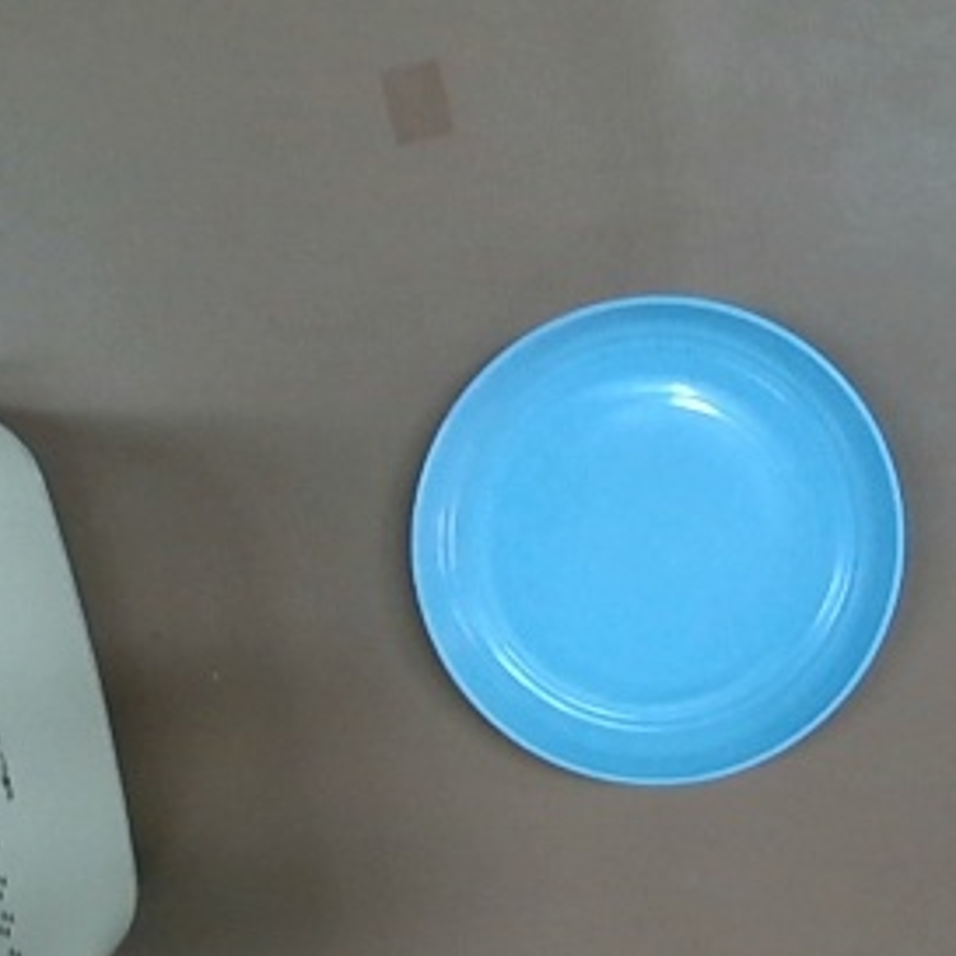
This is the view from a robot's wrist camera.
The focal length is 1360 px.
The breadth of the blue plate is about 200 mm.
